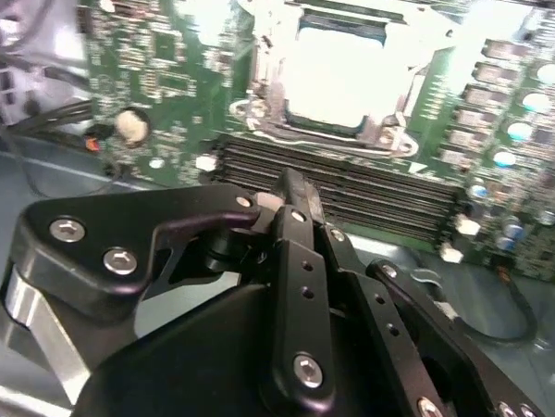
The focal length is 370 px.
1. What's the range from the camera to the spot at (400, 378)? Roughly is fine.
Depth: 0.07 meters.
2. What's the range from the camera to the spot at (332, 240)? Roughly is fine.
Depth: 0.12 meters.
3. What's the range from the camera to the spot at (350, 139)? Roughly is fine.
Depth: 0.20 meters.
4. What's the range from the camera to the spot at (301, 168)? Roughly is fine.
Depth: 0.22 meters.
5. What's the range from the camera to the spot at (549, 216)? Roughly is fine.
Depth: 0.20 meters.
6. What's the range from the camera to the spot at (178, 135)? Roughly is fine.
Depth: 0.23 meters.
